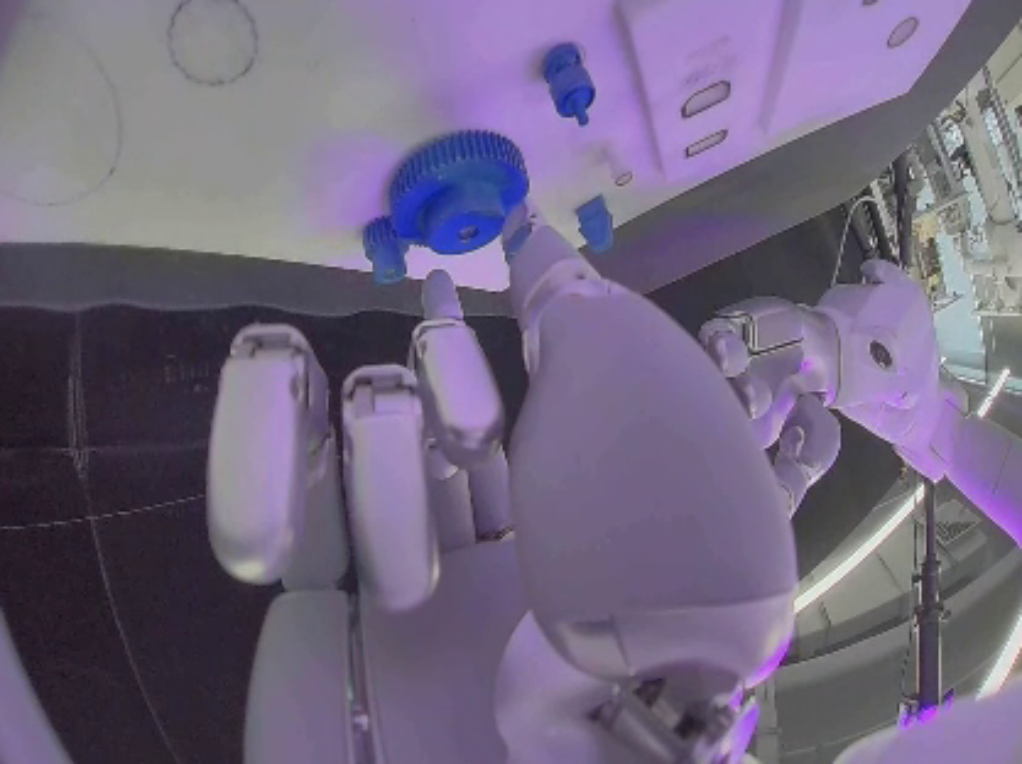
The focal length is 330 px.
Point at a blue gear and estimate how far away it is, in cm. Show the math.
Position in the image: (457, 189)
Edge pixels: (396, 224), (523, 160)
Apparent span = √((523 − 396)² + (224 − 160)²) = 142 px
True span ≈ 5.6 cm
Depth = focal length × true span ÷ apparent span = 330 × 5.6 ÷ 142 = 13.0 cm
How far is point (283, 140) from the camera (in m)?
0.081
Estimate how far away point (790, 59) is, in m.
0.097
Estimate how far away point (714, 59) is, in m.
0.098
